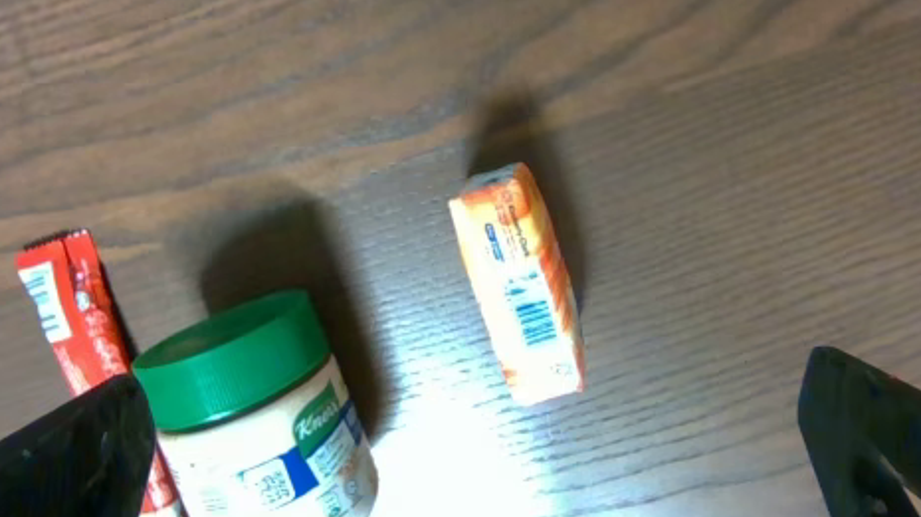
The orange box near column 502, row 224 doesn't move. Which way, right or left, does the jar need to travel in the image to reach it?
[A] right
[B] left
[A]
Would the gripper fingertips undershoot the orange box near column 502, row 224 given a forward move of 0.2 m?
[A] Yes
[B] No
[B]
